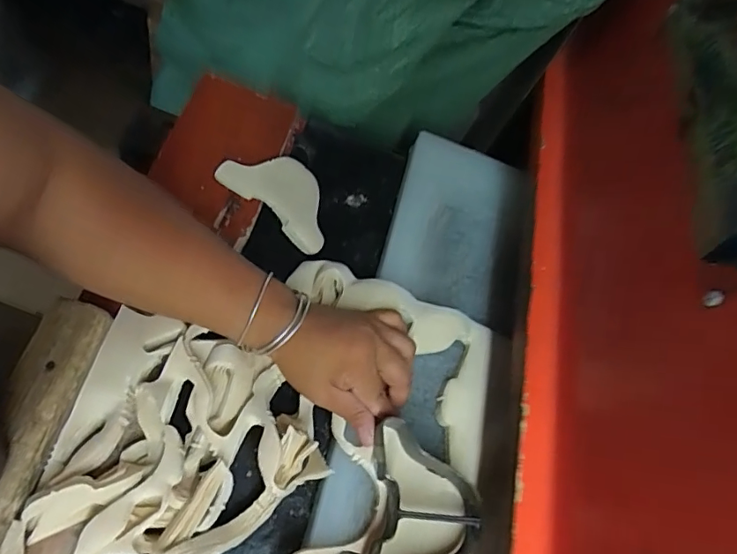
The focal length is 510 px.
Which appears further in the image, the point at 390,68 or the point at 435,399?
the point at 390,68

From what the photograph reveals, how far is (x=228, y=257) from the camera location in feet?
1.31

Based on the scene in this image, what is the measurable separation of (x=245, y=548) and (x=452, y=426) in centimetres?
19.3

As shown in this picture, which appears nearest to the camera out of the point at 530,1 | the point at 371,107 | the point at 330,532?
the point at 330,532

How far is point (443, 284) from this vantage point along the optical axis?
1.681ft

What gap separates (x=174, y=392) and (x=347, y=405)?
0.13m

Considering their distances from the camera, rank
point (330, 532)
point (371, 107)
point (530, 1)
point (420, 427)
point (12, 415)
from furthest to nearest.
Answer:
point (371, 107) → point (530, 1) → point (420, 427) → point (330, 532) → point (12, 415)

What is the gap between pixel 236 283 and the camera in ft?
1.29

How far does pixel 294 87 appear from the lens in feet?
2.04

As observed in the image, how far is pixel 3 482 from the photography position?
32.0 cm

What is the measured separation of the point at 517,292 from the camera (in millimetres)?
520

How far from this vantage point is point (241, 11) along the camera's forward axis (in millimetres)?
678

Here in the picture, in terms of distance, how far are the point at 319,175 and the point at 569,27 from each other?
0.979 feet

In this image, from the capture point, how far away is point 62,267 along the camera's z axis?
1.117 feet

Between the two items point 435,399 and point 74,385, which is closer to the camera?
point 74,385

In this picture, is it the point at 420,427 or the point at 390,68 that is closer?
the point at 420,427

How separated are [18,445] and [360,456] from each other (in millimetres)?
239

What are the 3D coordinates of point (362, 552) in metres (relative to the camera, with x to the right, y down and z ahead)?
(-0.004, 0.205, 0.375)

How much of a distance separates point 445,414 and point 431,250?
0.17 metres

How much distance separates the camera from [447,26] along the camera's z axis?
1.745 feet

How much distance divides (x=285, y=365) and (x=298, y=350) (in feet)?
0.06

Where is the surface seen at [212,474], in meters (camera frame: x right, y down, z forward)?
(-0.111, 0.140, 0.359)

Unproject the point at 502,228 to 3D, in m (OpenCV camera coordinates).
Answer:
(0.150, -0.054, 0.564)
